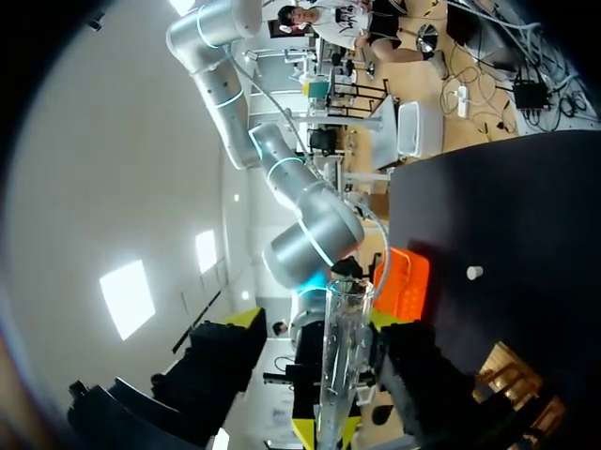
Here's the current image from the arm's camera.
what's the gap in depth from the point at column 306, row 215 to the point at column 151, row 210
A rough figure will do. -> 1.3 m
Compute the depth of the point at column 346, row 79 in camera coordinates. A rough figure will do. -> 2.9 m
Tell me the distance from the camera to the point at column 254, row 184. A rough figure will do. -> 5.2 m
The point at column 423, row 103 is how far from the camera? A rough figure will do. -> 1.3 m
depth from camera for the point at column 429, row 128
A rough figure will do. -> 1.1 m
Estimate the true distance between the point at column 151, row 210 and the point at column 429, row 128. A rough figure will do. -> 2.6 m
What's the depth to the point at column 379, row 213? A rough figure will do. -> 2.2 m
